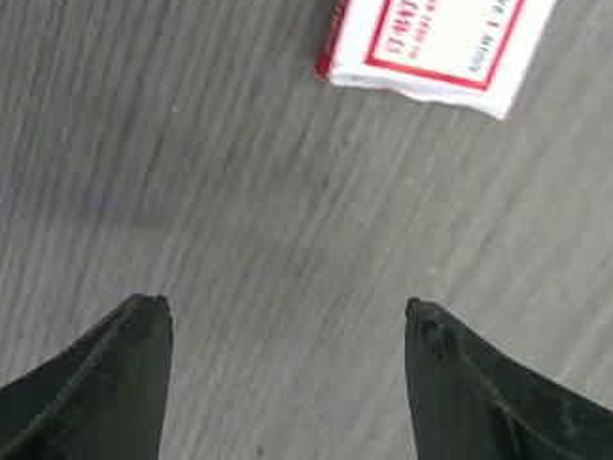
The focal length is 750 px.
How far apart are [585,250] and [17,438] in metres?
0.151

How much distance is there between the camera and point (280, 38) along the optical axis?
0.491ft

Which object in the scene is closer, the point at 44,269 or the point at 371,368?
the point at 44,269

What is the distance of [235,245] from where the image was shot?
0.174 meters

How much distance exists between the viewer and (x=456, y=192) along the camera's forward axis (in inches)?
6.87

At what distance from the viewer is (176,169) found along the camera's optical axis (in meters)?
0.162

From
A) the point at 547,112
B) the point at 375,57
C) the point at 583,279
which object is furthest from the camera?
the point at 583,279

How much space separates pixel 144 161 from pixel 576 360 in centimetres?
13.1

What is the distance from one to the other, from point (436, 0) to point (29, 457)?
0.106 meters

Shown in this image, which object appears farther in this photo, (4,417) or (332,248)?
(332,248)

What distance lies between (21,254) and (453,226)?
3.97 inches

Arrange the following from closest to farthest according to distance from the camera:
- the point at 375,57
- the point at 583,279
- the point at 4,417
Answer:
the point at 4,417, the point at 375,57, the point at 583,279

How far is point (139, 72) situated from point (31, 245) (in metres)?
0.048

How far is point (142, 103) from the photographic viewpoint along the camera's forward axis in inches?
6.02

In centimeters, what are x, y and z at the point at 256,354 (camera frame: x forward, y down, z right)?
(19.2, 3.2, -1.3)

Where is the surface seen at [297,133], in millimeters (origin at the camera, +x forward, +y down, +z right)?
(161, -21, -2)

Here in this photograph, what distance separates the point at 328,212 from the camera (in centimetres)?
17.3

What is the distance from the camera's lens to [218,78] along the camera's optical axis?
152mm

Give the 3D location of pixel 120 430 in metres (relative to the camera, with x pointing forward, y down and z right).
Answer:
(0.106, 0.028, -0.027)

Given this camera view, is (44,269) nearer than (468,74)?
No

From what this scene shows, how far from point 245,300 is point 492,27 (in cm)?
8.6

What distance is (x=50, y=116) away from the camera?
5.98 inches

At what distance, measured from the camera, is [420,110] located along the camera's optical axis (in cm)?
16.2
